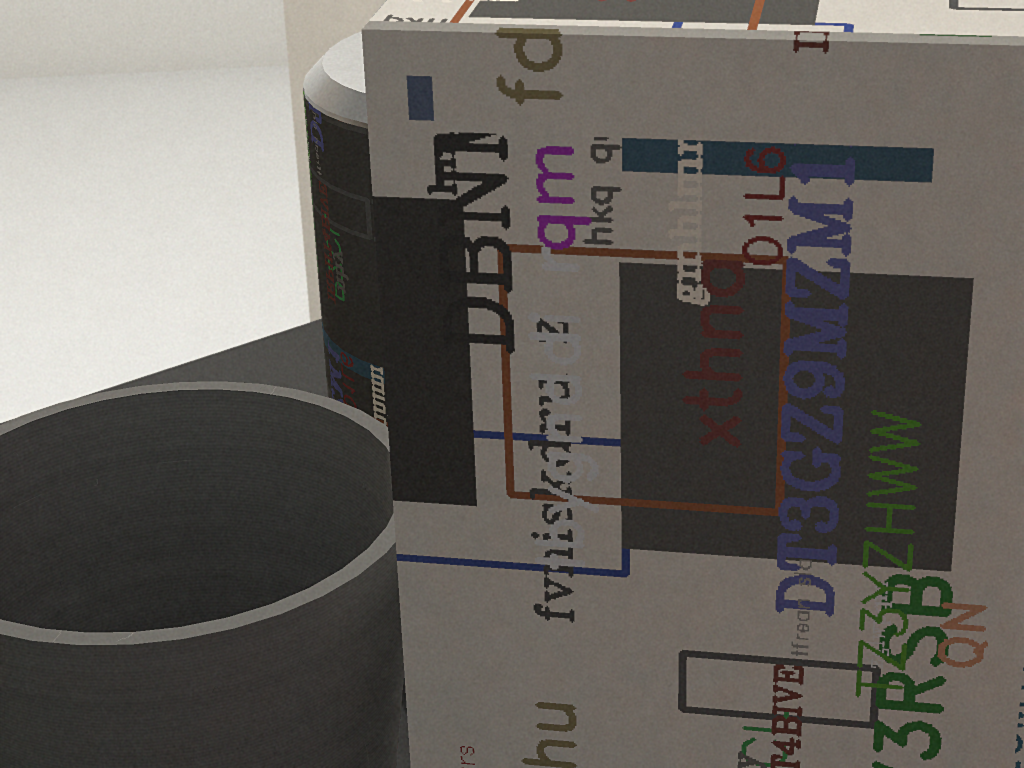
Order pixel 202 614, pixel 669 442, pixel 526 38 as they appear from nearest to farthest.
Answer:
pixel 526 38
pixel 669 442
pixel 202 614

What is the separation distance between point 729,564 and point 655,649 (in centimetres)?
1.7

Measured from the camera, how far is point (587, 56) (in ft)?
0.758

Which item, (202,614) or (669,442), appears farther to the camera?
(202,614)

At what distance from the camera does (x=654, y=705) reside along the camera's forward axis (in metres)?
0.270

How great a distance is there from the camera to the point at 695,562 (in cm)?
25.8

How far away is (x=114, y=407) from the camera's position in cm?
33.3

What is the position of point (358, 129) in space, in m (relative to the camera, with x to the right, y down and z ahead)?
(-0.028, -0.047, 0.374)

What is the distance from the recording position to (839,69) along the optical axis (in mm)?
226

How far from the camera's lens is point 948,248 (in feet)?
0.765

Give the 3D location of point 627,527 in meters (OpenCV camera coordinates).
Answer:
(0.015, 0.018, 0.258)

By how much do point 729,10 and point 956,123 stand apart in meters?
0.029

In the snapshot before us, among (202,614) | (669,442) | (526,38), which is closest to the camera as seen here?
(526,38)

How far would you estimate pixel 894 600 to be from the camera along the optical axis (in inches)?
10.06

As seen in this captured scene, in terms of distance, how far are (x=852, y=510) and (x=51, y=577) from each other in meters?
0.145

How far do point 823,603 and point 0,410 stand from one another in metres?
2.240

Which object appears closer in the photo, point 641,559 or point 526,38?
point 526,38

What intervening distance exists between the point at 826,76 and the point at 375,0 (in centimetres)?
193.1

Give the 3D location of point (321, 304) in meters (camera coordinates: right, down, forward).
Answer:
(-0.039, -0.016, 0.411)

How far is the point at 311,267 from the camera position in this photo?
7.886ft

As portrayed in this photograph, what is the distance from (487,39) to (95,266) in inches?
103.13

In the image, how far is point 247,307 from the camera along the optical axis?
2646mm
